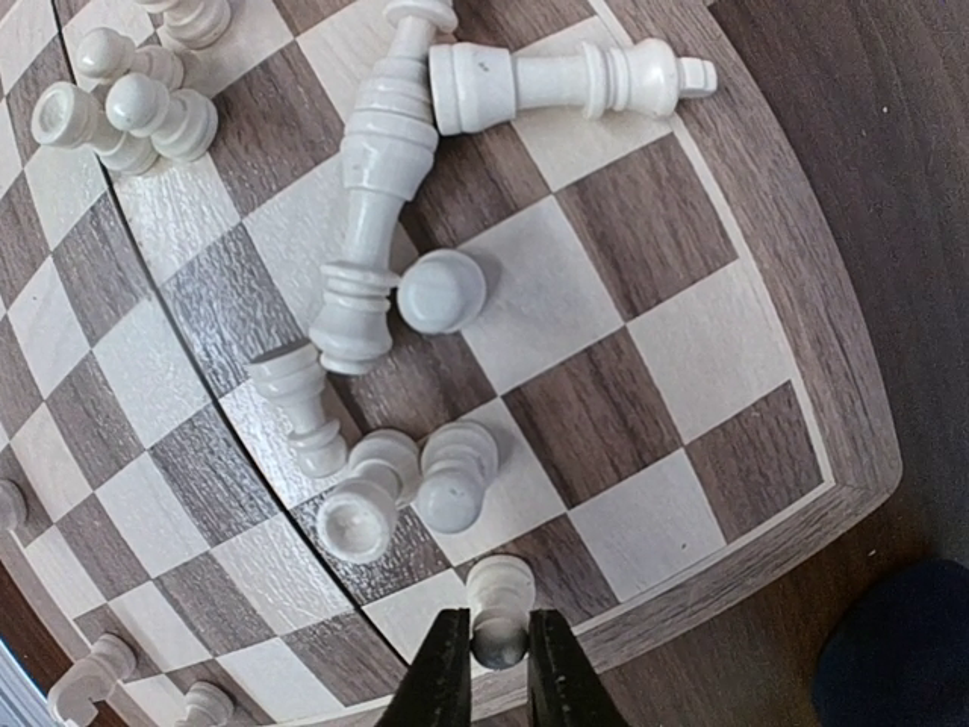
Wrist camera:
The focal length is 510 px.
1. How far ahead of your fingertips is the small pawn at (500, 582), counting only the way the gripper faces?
1.3 centimeters
